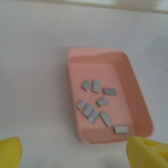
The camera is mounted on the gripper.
In the gripper's forward direction, the gap from the tips to the salmon-pink rectangular plastic tray at (x=98, y=52) measures 23.7 cm.
The camera sees the small grey metal staple strips at (x=99, y=101) at a depth of 28.3 cm.
The horizontal and vertical correction to target the salmon-pink rectangular plastic tray at (x=98, y=52) is 5.2 cm right and 1.0 cm up.
The off-center distance of the small grey metal staple strips at (x=99, y=101) from the gripper centerline is 5.1 cm right.
